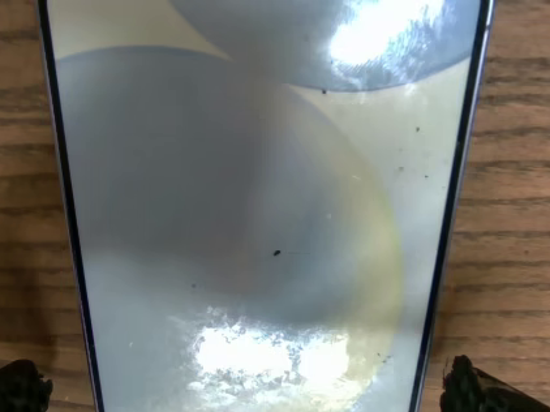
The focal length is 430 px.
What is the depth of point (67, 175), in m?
0.085
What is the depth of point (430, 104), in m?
0.075
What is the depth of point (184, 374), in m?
0.091
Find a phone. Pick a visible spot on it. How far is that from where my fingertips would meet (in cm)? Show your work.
Where the fingertips would meet: pixel (244, 385), depth: about 9.5 cm
Phone: pixel (263, 117), depth: about 7.3 cm
Forward = object depth - fingertip depth = 7.3 - 9.5 = -2.2 cm
Right of the fingertips: about 0.4 cm
Down from the fingertips: about -5.4 cm
Straight-line distance = sqrt(forward^2 + right^2 + down^2) = sqrt((-2.2)^2 + 0.4^2 + (-5.4)^2) = 5.8 cm
